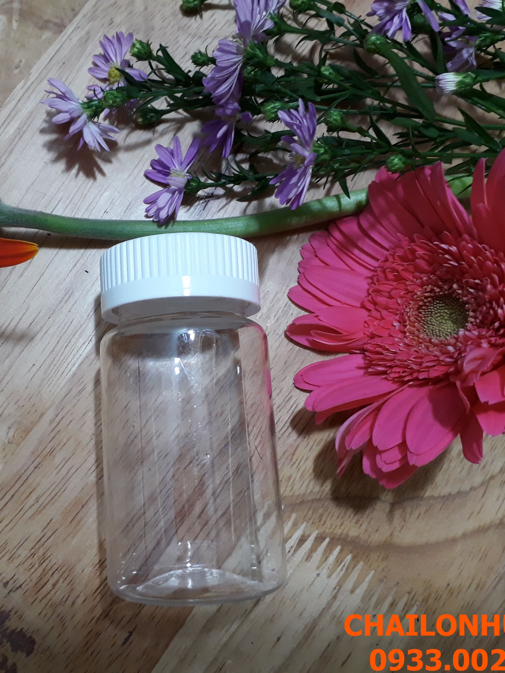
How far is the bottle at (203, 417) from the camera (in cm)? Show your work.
Opposite edges: (168, 234), (196, 605)
Actual size ≈ 10.3 cm
Size in pixels = sqrt((196 - 168)^2 + (605 - 234)^2) = 372 px
Focal length ≈ 700 px
Distance = focal length * actual size / size in pixels = 700 * 10.3 / 372 = 19.4 cm
